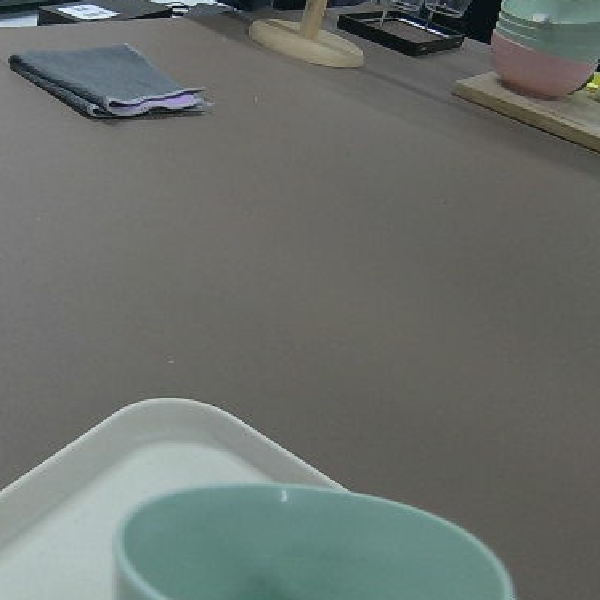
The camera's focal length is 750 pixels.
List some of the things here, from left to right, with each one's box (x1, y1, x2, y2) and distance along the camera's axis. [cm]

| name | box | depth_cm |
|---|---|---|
| gray cloth | [10, 43, 207, 119] | 61.6 |
| black glass holder | [337, 8, 465, 56] | 114.4 |
| pink bowl | [491, 30, 597, 98] | 89.6 |

